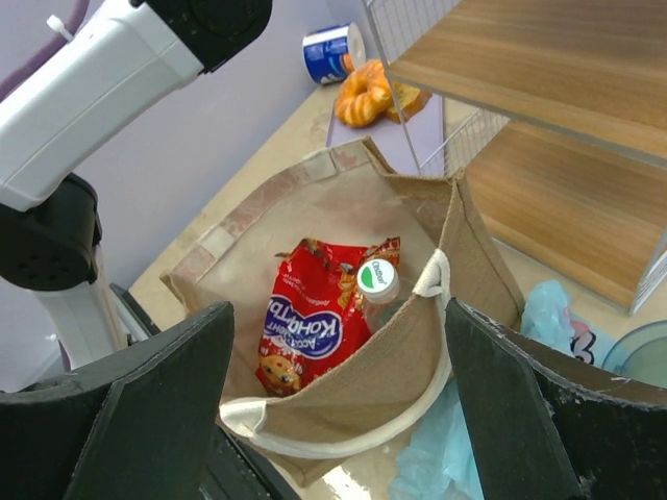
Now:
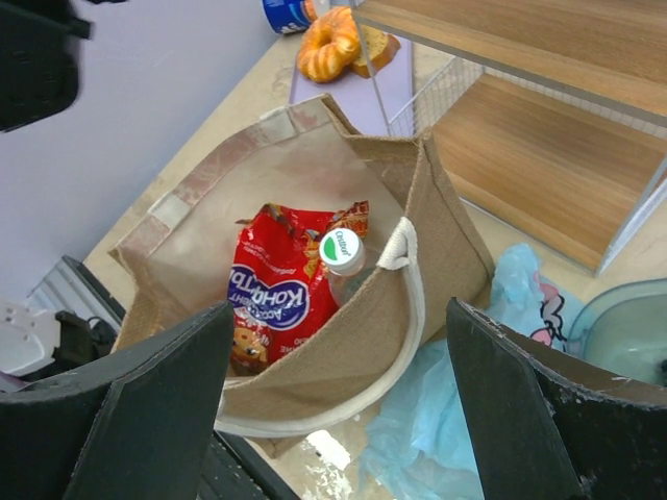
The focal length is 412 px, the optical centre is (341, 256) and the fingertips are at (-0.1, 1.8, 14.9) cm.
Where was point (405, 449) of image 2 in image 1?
[436, 479]
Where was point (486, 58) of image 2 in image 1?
[504, 110]
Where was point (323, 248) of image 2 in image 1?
[360, 277]
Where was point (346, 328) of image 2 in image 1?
[382, 350]
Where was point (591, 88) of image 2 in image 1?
[602, 134]
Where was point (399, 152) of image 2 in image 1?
[434, 190]
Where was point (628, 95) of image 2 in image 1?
[637, 141]
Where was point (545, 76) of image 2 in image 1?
[559, 125]
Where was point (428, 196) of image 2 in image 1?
[460, 231]
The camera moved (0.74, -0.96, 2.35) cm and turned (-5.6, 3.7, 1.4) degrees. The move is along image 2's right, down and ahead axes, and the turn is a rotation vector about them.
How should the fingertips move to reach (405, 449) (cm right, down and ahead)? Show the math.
In image 1: (436, 479)
Lens distortion: small
With the camera's turn undone = (436, 479) rotated by (5.6, -3.7, -1.4) degrees = (409, 425)
Shift in y = 425 - 449 = -24 px
Pixels from centre = 425 - 256 = 169 px
Depth = (focal length · move down - pixels from centre · move ahead) / shift = (412 · (-0.96) - 169 · 2.35) / (-24) = (-395.52 - 397.15) / (-24) = -792.67 / (-24) = 33.0 cm
Right of the camera ≈ 5.2 cm
Down from the camera ≈ 15.6 cm
From the fingertips = (right, down, depth) - fingertips = (5.2, 15.6, 33.0) - (-0.1, 1.8, 14.9) = (5.3, 13.8, 18.1) cm
Between the fingers? no
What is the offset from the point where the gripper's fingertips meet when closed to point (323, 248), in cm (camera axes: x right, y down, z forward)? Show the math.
In image 1: (360, 277)
Lens distortion: small
With the camera's turn undone = (360, 277) rotated by (5.6, -3.7, -1.4) degrees = (333, 237)
Shift in y = 237 - 248 = -11 px
Pixels from centre = 237 - 256 = -19 px
Depth = (focal length · move down - pixels from centre · move ahead) / shift = (412 · (-0.96) - (-19) · 2.35) / (-11) = (-395.52 - (-44.65)) / (-11) = -350.87 / (-11) = 31.9 cm
Right of the camera = (x - centre x) · depth / focal length = (323 - 341) · 31.9 / 412 = -1.4 cm
Down from the camera = (y - centre y) · depth / focal length = (248 - 256) · 31.9 / 412 = -0.6 cm
From the fingertips = (right, down, depth) - fingertips = (-1.4, -0.6, 31.9) - (-0.1, 1.8, 14.9) = (-1.3, -2.4, 17.0) cm
Between the fingers? no
